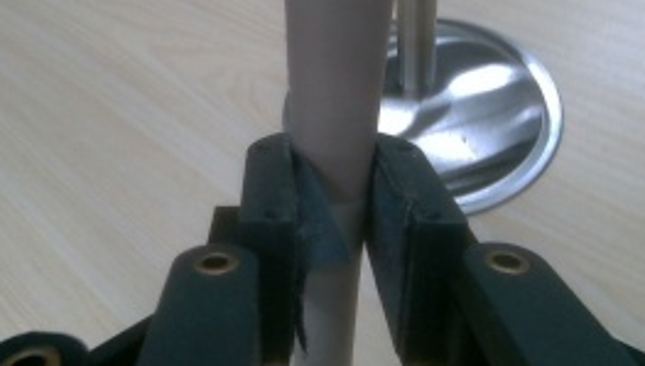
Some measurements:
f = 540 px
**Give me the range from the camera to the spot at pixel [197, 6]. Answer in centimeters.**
38 cm

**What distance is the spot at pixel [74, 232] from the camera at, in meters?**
0.28 m

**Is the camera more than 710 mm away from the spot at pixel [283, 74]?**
no

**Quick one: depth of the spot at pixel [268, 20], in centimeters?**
36 cm

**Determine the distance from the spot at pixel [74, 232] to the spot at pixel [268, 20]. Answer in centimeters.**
19 cm

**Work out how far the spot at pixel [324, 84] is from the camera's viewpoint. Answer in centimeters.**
8 cm

